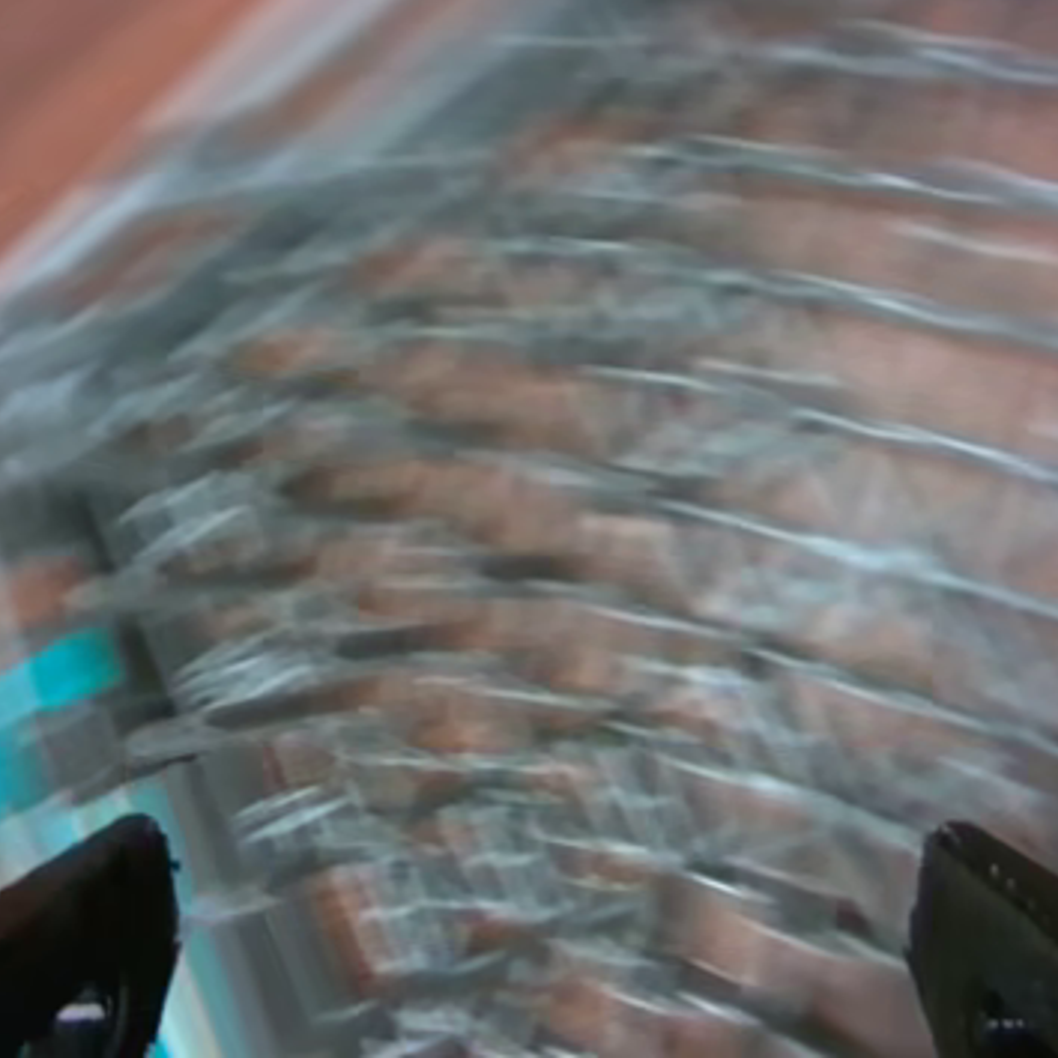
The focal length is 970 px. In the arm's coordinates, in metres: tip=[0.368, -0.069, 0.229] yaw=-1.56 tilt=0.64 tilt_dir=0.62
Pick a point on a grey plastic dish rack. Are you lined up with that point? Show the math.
Grey plastic dish rack: at (790, 431)
Going straight down, the gripper lands at: (826, 685)
Gap right in the image: about -0.009 m
Gap up in the image: about 0.079 m
Image right, in the arm's axes = (cos(yaw), sin(yaw)) = (cos(-1.56), sin(-1.56)) = (0.011, -1.000)
Image up, in the arm's axes = (-sin(yaw), cos(yaw)) = (1.000, 0.011)
Move = gap right * image right + gap up * image up = -0.009 * (0.011, -1.000) + 0.079 * (1.000, 0.011) = (0.079, 0.010) m
Goal = tip + move = (0.368, -0.069) + (0.079, 0.010) = (0.447, -0.059) m
Length of the move = sqrt(0.079^2 + 0.010^2) = 0.080 m
Lined up (within 0.02 m)? 0.080 >= 0.02, so no
